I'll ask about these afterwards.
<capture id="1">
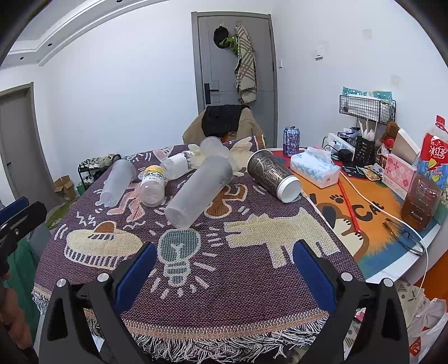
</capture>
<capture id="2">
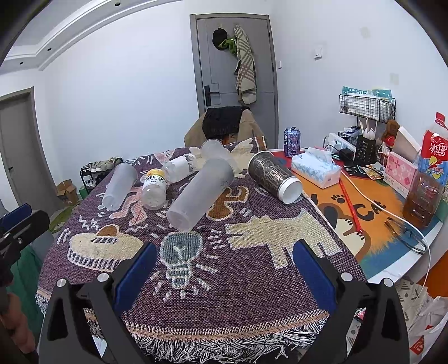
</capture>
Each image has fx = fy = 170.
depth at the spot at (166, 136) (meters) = 1.81
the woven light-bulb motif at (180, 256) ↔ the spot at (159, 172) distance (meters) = 0.27
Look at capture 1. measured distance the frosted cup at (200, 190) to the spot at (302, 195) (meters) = 0.24
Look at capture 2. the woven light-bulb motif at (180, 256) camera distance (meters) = 0.27
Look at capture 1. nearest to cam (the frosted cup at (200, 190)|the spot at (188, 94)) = frosted cup at (200, 190)
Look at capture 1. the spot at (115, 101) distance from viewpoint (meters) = 1.48
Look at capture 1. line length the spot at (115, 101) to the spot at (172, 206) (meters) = 1.95
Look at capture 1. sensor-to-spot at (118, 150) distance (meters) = 1.79
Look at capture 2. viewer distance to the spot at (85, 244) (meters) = 0.29
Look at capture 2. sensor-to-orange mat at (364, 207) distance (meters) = 0.33
